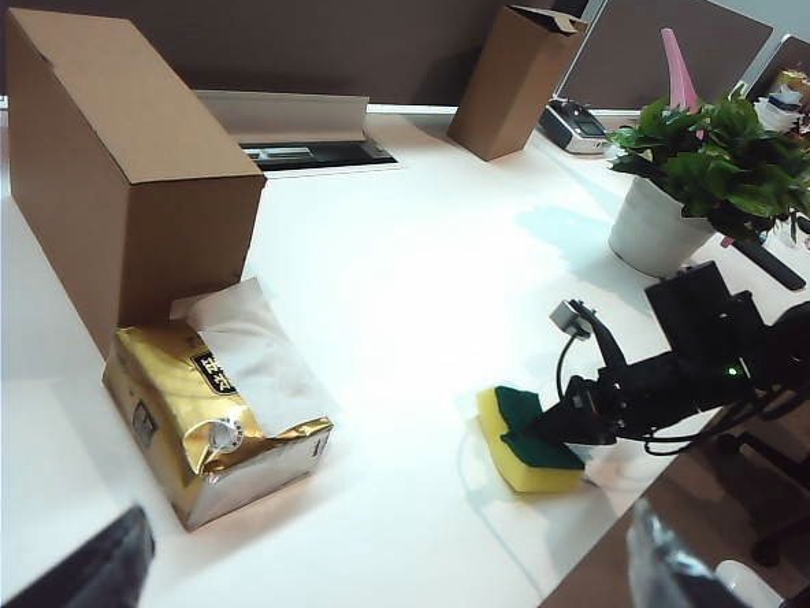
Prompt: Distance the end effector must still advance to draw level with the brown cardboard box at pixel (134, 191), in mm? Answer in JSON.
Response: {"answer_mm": 289}

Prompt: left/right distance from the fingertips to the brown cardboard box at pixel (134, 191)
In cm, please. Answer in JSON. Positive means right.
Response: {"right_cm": -18.3}

